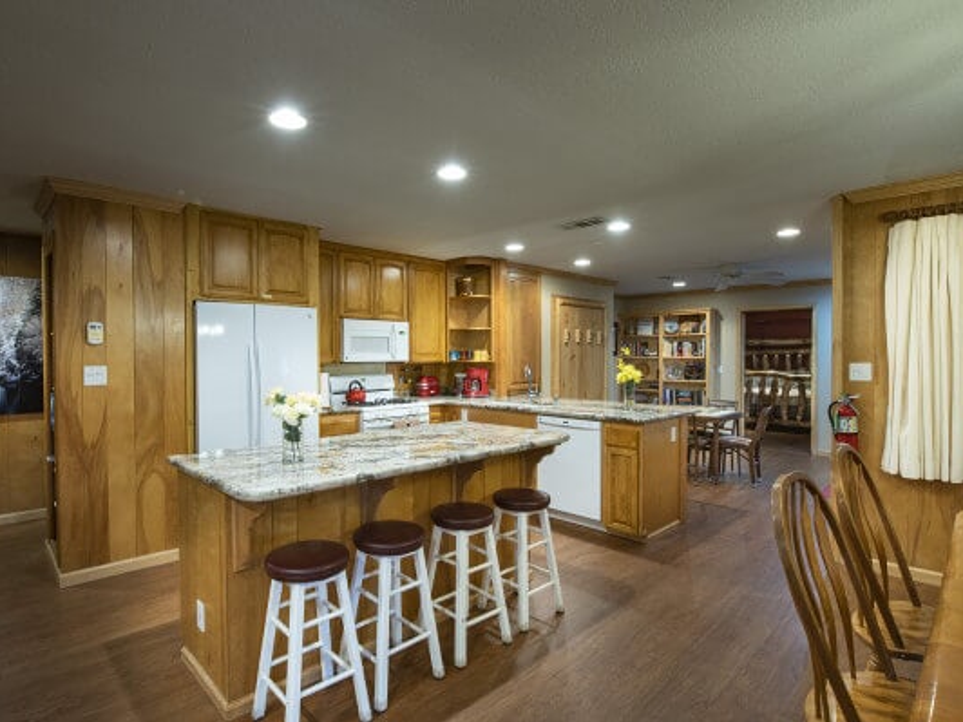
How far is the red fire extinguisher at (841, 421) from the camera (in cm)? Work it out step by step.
Edge pixels: (844, 393), (844, 444)
Real span ~ 31.7 cm
Span in pixels = 444 - 393 = 51 px
Focal length ~ 550 px
Distance = focal length * real span / span in pixels = 550 * 31.7 / 51 = 341.9 cm
